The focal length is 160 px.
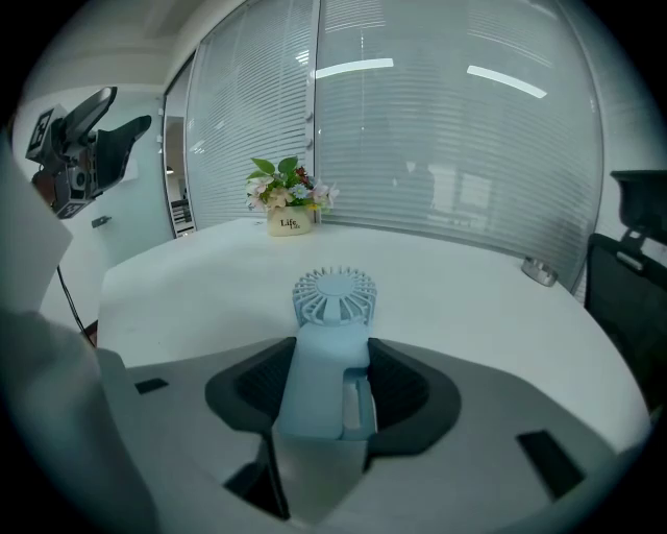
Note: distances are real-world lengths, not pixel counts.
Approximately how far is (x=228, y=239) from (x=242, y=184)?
0.430 meters

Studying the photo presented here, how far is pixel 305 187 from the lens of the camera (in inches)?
14.29

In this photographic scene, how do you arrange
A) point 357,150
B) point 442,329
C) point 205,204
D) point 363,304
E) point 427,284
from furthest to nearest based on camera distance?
point 205,204, point 357,150, point 427,284, point 442,329, point 363,304

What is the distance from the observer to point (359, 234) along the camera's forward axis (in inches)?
16.64

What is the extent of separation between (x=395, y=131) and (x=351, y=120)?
0.140 m

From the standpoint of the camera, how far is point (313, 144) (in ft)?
1.456

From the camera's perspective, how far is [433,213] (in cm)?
40.7

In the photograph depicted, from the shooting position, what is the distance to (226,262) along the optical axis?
26.5 centimetres

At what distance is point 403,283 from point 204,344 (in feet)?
0.818

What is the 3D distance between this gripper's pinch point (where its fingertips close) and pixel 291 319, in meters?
0.060

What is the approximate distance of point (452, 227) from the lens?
39.5 cm

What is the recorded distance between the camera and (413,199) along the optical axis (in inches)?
16.38

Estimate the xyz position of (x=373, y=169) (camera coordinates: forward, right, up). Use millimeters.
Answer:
(427, 119, 283)

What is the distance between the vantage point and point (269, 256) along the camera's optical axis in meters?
0.290

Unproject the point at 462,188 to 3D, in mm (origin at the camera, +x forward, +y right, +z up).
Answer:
(343, 358, 210)

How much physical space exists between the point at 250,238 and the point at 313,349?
0.390 meters

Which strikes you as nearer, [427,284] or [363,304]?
[363,304]

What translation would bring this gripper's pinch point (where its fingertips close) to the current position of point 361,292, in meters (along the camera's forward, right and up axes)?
(0.006, 0.026, 0.032)

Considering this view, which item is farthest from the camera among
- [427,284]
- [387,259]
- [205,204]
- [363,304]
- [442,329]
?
[205,204]

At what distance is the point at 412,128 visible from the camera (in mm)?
333

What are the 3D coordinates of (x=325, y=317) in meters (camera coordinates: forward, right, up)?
(0.099, -0.006, -0.036)

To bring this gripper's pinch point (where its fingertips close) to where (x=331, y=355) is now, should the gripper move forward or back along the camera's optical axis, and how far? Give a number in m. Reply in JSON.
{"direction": "back", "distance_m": 0.021}

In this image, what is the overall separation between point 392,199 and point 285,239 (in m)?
0.333

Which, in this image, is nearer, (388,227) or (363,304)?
(363,304)

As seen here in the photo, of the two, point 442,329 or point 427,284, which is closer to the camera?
point 442,329

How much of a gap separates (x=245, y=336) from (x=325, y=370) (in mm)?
96

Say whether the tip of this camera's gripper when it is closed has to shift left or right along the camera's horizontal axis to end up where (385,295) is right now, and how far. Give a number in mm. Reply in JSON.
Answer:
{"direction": "right", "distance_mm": 70}
